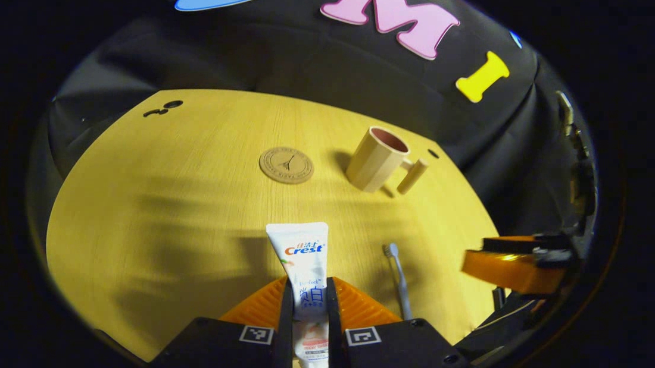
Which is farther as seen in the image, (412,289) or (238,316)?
(412,289)

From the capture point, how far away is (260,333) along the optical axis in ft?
0.17

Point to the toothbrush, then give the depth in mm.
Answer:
[398,277], 233 mm

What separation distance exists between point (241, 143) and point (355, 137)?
0.944 feet

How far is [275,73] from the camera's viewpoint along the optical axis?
43.5cm

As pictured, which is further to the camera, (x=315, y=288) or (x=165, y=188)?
(x=165, y=188)

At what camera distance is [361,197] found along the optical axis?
337mm

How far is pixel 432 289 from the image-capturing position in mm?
234

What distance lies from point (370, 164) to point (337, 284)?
22.8 centimetres

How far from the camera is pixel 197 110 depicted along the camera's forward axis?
0.35m

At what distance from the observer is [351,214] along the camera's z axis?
0.974 ft

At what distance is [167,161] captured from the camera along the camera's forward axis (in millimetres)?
232

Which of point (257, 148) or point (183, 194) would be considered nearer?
point (183, 194)

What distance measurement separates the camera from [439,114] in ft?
1.92

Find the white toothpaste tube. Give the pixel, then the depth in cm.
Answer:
(304,251), 10.7 cm

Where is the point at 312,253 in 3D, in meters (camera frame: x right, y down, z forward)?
(-0.009, 0.048, 0.109)

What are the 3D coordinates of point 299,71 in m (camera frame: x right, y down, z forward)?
(-0.070, -0.356, 0.439)

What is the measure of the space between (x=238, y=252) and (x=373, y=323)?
0.575 feet

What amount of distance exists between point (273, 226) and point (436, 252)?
331 millimetres
